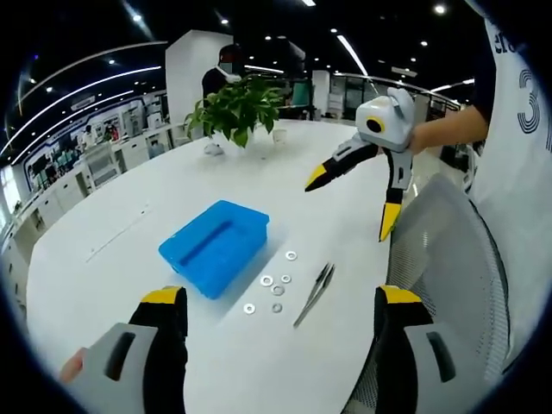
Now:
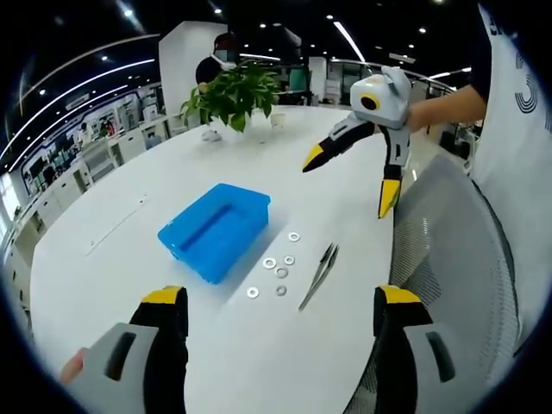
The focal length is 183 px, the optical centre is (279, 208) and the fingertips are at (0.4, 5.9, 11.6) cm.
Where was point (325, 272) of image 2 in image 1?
[320, 291]
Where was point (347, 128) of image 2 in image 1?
[351, 149]
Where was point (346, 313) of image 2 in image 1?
[339, 330]
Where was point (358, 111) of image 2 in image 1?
[363, 133]
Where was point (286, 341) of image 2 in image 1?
[281, 355]
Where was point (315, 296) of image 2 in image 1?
[310, 314]
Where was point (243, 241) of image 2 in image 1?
[242, 259]
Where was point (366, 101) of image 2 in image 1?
[372, 123]
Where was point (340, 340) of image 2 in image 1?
[332, 355]
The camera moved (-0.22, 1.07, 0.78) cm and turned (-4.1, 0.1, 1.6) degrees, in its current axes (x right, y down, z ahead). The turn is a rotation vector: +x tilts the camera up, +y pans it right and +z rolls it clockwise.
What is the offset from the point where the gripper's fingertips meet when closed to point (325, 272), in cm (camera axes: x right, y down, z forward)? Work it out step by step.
Same point in image 1: (320, 291)
Lens distortion: small
Without the rotation = (320, 291) rotated by (4.1, -0.1, -1.6) degrees = (321, 275)
Disparity in x = 321 - 325 = -4 px, too small to triangulate
Depth: about 24.7 cm
Right of the camera: about 6.6 cm
Down from the camera: about 9.4 cm
From the fingertips = (right, down, depth) - fingertips = (6.6, 9.4, 24.7) - (0.4, 5.9, 11.6) = (6.2, 3.5, 13.1) cm
Between the fingers? no
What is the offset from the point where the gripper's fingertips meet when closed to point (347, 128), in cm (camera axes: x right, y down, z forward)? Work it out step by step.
Same point in image 1: (351, 149)
Lens distortion: too large to triangulate
Depth: about 24.5 cm
Right of the camera: about 10.2 cm
Down from the camera: about -12.2 cm
From the fingertips = (right, down, depth) - fingertips = (10.2, -12.2, 24.5) - (0.4, 5.9, 11.6) = (9.8, -18.1, 12.9) cm
Between the fingers? no
